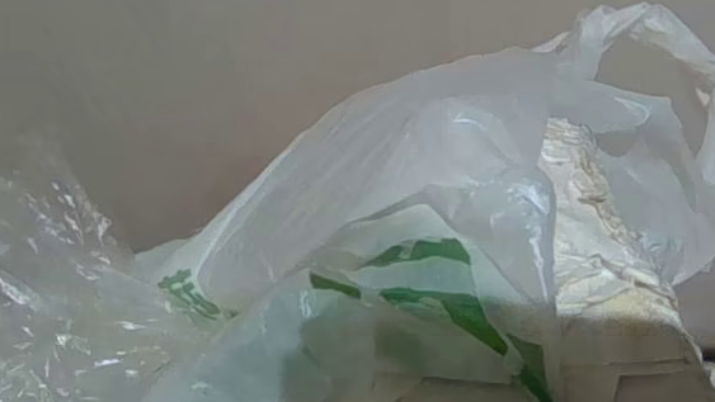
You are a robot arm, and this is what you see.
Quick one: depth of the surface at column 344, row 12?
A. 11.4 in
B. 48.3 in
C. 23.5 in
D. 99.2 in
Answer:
C
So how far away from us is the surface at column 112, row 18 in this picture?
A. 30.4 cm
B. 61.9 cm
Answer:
B
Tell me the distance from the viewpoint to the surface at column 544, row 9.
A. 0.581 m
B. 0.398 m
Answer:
A
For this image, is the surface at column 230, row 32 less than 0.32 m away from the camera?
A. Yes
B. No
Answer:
B
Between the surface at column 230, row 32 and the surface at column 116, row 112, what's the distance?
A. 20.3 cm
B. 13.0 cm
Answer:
B
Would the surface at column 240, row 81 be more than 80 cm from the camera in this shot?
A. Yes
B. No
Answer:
B
